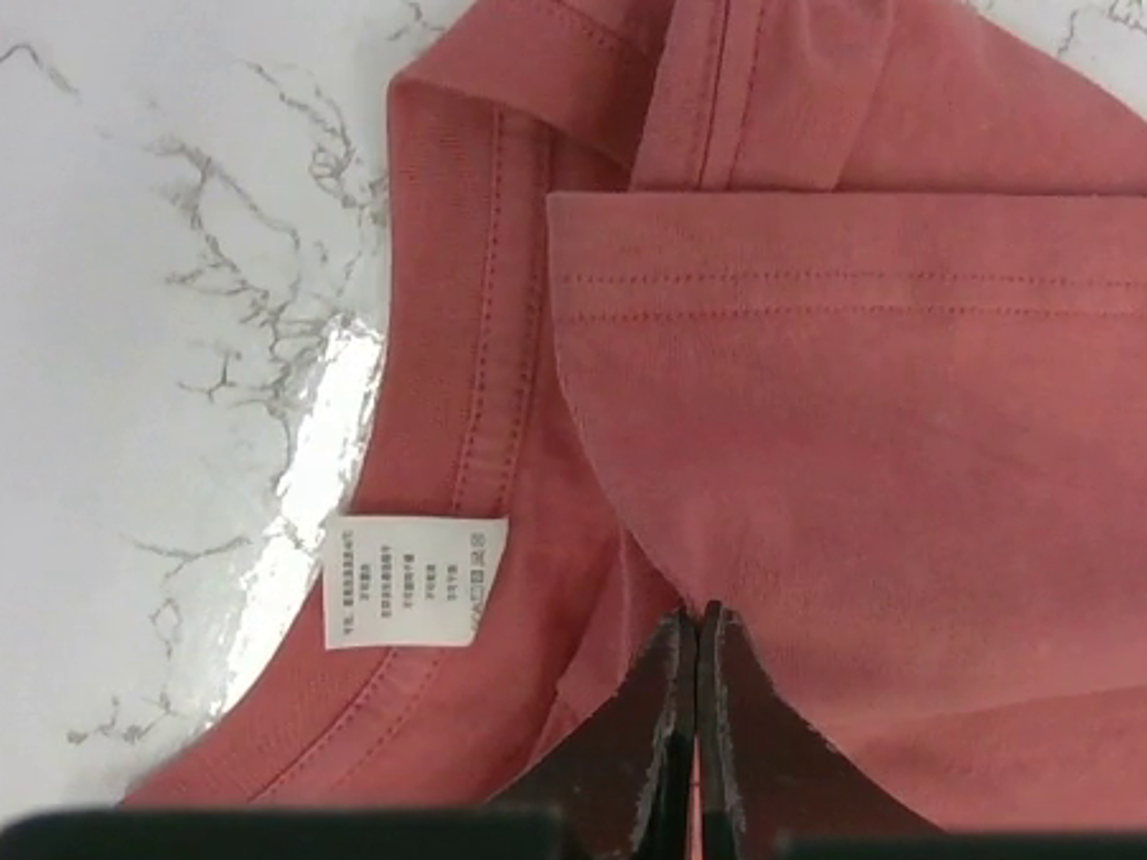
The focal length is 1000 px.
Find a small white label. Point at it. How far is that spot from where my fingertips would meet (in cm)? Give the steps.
Where the fingertips would meet: at (697, 637), depth ≈ 14.9 cm
Small white label: at (403, 578), depth ≈ 19.9 cm
Ahead = object depth − fingertip depth = 19.9 − 14.9 = 5.0 cm
Right of the fingertips ≈ -5.9 cm
Down from the fingertips ≈ -0.5 cm
Distance = √(ahead² + right² + down²) = √(5.0² + (-5.9)² + (-0.5)²) = 7.7 cm
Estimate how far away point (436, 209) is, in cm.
18.7
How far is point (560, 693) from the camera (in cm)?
20.6
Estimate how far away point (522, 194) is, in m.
0.19
